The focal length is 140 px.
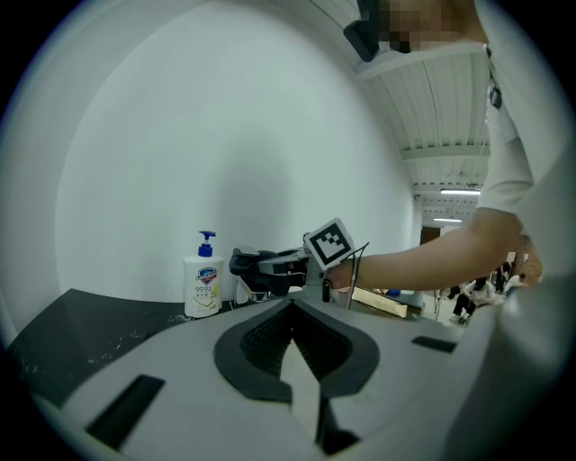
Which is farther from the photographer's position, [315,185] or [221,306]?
[315,185]

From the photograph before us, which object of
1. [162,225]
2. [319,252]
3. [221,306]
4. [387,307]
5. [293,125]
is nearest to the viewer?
[319,252]

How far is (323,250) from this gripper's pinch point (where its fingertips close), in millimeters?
116

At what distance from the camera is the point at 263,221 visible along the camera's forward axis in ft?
1.389

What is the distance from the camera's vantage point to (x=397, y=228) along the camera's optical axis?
149.3 cm

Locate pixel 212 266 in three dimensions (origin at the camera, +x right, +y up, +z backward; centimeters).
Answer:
(-16.3, -7.8, -26.4)

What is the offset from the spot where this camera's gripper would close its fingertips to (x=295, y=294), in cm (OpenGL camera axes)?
(1.7, -18.7, -37.0)

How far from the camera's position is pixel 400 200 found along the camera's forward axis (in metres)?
1.538

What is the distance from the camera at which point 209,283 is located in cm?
25.7

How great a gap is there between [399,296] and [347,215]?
2.359 feet

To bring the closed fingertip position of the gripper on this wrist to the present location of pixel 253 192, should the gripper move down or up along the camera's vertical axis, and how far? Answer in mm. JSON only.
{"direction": "up", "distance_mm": 170}

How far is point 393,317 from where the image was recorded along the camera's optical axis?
351 millimetres

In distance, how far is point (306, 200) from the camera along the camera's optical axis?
1.707ft

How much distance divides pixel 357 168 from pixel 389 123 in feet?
5.192

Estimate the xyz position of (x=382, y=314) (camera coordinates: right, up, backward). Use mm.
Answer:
(326, -292, -372)

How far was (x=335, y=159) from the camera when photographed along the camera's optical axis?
614 mm

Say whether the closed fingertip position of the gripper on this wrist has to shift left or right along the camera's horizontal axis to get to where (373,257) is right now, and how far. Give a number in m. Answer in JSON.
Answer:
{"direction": "right", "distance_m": 0.153}

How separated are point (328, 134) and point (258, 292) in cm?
72.1

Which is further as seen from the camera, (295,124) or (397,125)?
(397,125)

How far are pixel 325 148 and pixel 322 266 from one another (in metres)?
0.579

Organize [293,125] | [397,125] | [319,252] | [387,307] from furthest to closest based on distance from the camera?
[397,125], [293,125], [387,307], [319,252]

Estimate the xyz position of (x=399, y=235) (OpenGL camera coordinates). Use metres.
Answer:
(1.536, -0.066, -1.594)

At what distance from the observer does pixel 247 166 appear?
37.7cm

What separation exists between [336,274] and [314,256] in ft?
0.217

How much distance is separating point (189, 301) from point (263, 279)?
0.173 metres

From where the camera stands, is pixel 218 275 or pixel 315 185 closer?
pixel 218 275

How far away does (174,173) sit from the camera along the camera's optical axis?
0.264 meters
